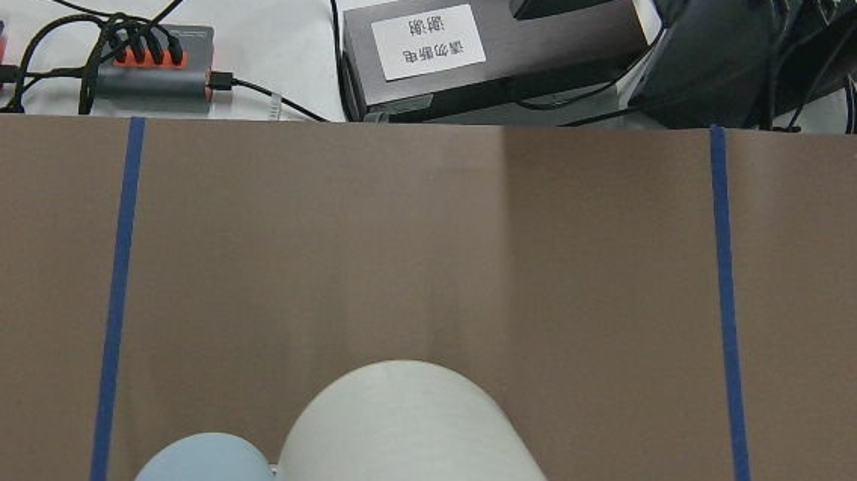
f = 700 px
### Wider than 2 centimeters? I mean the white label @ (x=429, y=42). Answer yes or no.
yes

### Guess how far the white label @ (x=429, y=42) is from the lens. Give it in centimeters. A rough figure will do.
54

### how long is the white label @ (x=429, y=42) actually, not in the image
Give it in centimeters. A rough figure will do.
8

